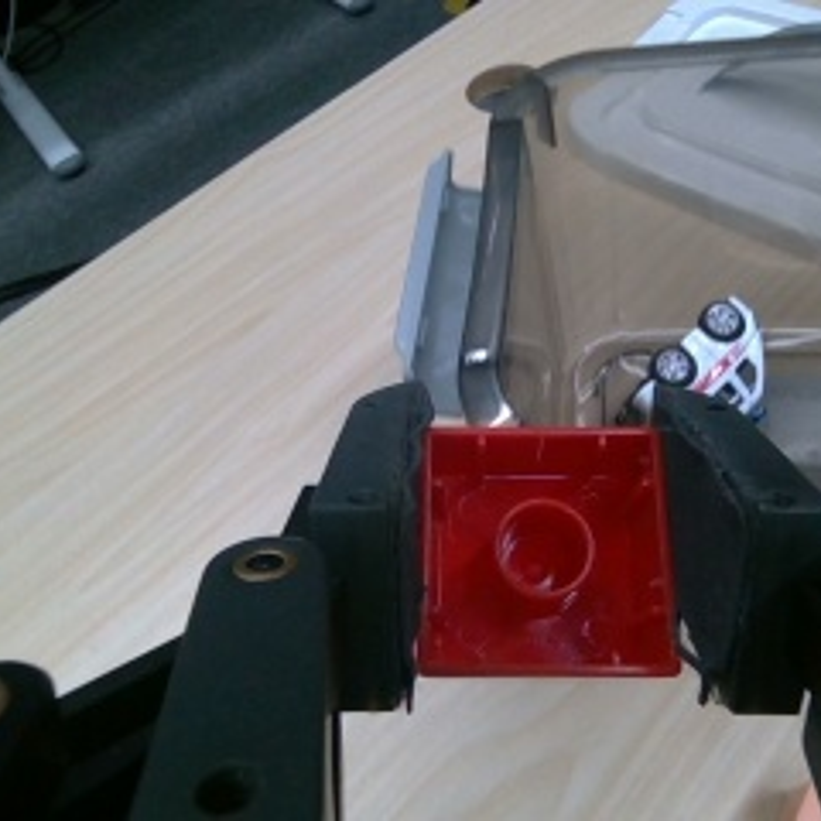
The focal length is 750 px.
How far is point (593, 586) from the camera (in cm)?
9.3
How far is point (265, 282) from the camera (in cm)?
39.1
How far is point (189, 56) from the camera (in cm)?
173.6
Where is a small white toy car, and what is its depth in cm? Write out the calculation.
Pixel: (709, 367)
Opposite edges: (653, 356), (762, 359)
Size in pixels = sqrt((762 - 653)^2 + (359 - 356)^2) = 109 px
Physical size: about 4.2 cm
Depth = focal length * physical size / size in pixels = 750 * 4.2 / 109 = 28.9 cm
